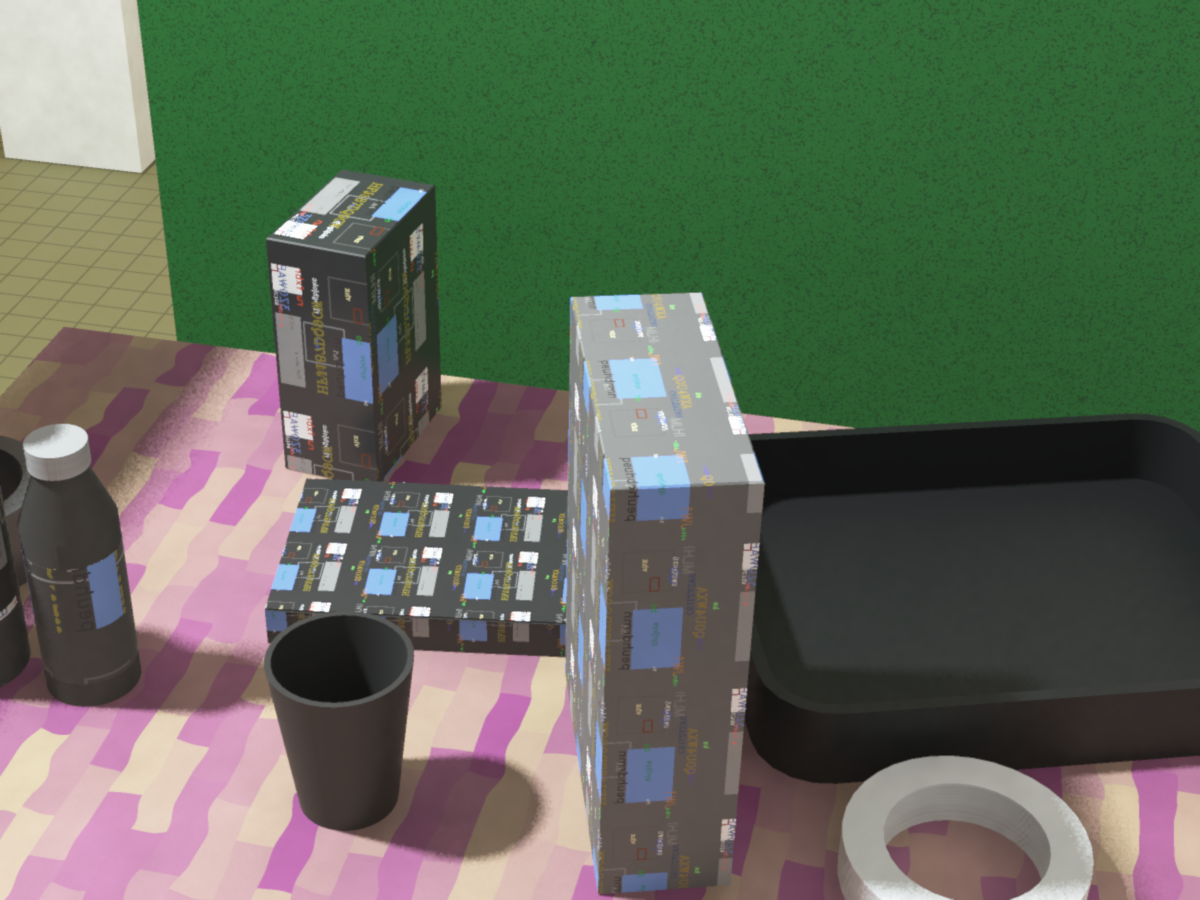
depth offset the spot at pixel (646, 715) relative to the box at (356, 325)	-266 mm
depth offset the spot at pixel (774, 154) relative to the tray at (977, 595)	270 mm
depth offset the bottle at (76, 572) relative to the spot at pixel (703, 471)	167 mm
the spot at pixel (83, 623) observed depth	931 mm
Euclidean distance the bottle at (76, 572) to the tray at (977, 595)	486 mm
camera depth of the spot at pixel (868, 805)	878 mm
